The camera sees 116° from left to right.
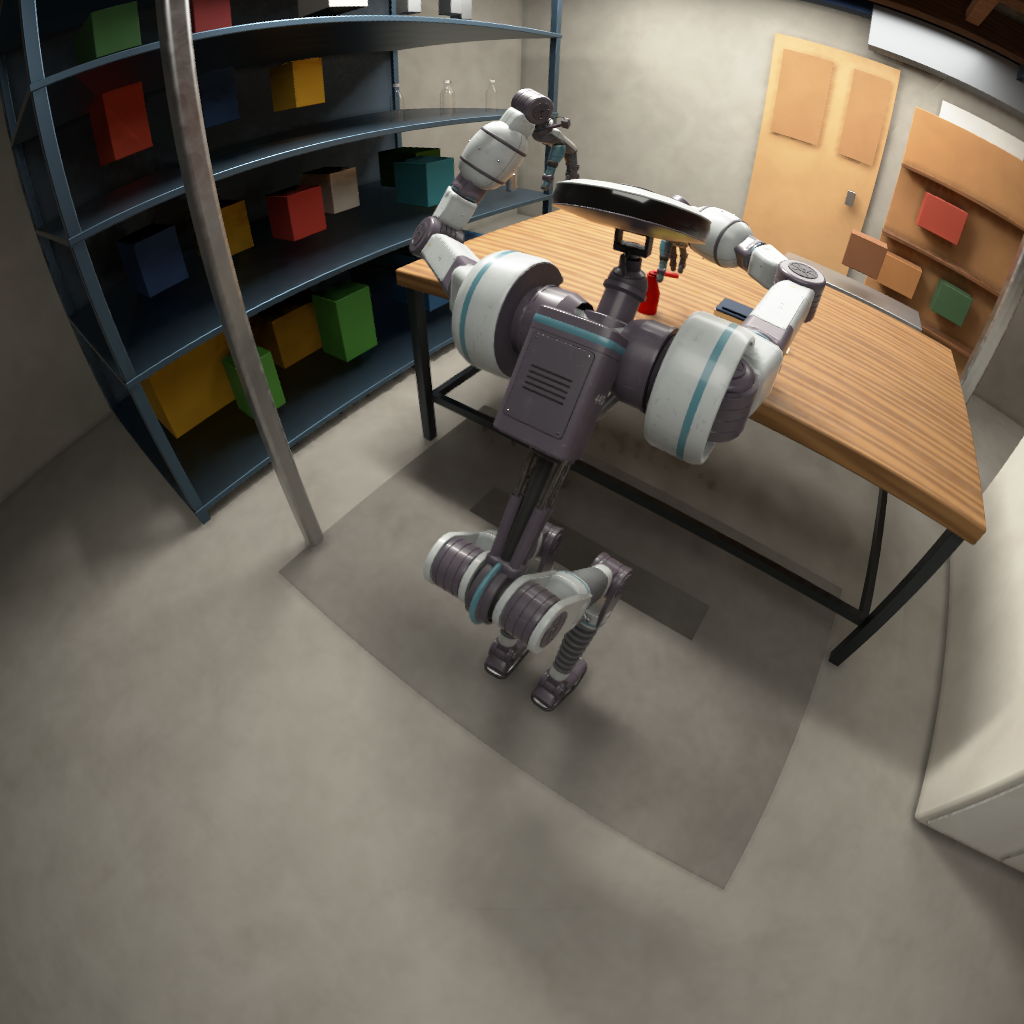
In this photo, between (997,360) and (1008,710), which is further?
(997,360)

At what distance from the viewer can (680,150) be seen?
11.593ft

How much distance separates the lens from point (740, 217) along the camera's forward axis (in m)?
3.638

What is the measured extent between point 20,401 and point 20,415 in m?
0.089

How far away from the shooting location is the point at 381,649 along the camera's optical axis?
162.2 cm

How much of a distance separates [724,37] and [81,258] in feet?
15.188

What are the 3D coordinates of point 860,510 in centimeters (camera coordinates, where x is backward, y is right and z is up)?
(-210.1, 173.5, 0.7)

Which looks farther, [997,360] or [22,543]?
[997,360]

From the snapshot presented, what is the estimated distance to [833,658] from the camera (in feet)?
5.109

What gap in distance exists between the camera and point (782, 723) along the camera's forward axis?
1436 mm

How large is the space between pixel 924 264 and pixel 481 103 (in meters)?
4.002

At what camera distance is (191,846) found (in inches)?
43.53

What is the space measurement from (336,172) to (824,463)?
3.027m

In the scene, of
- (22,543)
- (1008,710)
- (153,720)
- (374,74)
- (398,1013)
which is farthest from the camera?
(374,74)

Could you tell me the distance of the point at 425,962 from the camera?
38.16 inches

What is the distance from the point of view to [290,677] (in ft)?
5.042

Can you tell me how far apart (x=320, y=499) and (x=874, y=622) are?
7.215ft

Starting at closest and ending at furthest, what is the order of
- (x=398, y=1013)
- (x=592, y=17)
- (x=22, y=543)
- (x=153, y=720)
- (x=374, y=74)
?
(x=398, y=1013), (x=153, y=720), (x=22, y=543), (x=374, y=74), (x=592, y=17)

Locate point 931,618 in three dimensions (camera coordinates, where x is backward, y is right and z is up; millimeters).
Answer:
(-1678, 1880, -477)

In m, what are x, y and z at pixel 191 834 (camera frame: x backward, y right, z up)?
(-1.132, -1.007, -1.013)

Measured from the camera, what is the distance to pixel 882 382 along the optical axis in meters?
1.329

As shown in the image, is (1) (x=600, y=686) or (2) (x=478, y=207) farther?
(2) (x=478, y=207)

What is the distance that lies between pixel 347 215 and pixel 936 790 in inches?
154.21
